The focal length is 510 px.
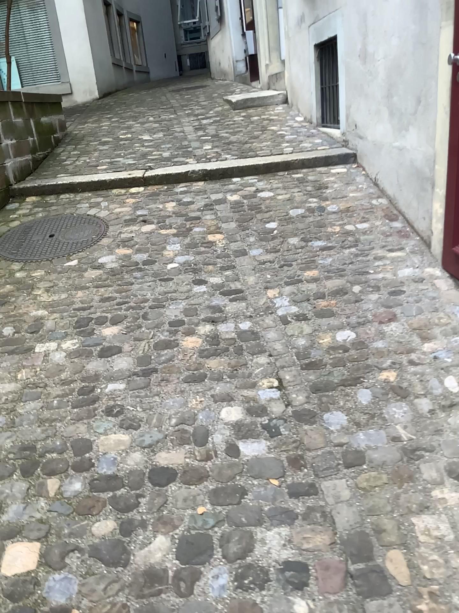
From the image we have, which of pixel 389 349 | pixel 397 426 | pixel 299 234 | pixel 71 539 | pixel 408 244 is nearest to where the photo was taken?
pixel 71 539

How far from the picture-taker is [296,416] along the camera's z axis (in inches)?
74.2

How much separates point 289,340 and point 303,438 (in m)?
0.56

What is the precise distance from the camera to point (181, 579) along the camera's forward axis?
4.60 feet

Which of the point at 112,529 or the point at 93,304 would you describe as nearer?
the point at 112,529

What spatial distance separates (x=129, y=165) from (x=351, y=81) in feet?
6.29

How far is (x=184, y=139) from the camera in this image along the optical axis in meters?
4.97

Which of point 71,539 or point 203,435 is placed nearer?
point 71,539

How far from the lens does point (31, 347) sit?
2.30m

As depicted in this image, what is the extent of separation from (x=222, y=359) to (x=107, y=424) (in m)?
0.55

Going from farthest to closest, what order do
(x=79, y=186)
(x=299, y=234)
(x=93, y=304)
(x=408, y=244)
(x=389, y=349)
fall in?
(x=79, y=186)
(x=299, y=234)
(x=408, y=244)
(x=93, y=304)
(x=389, y=349)

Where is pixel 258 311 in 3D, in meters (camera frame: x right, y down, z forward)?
(0.14, 0.06, 2.46)

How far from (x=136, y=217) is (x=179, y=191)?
507mm

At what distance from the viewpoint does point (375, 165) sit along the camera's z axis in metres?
3.56

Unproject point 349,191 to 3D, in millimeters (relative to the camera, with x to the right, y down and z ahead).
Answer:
(853, -764, 3596)

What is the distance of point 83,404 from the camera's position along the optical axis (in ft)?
6.46

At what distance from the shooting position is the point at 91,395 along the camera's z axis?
201cm

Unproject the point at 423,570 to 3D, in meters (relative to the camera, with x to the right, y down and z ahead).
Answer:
(0.53, 0.73, 1.38)

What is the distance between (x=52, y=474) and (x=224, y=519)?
604 millimetres

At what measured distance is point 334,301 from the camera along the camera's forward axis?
247cm

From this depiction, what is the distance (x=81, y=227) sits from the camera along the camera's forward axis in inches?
135

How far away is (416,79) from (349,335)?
143 centimetres

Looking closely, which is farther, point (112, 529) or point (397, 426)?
point (397, 426)
